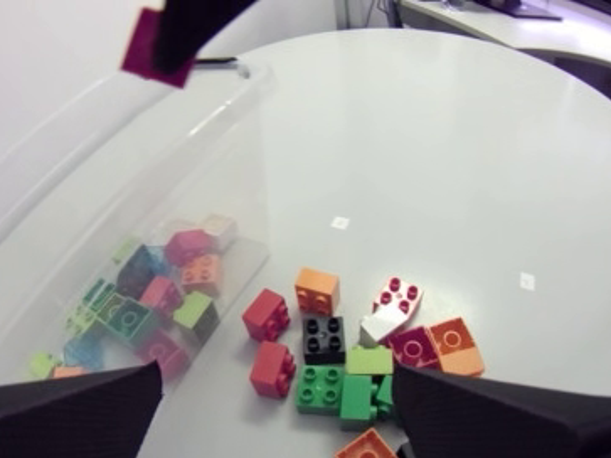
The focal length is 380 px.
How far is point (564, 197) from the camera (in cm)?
35.6
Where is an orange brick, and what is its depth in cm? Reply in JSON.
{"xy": [315, 285], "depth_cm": 29.8}
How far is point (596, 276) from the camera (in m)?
0.285
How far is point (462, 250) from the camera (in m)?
0.335
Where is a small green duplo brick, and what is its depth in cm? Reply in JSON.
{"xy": [355, 406], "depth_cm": 23.3}
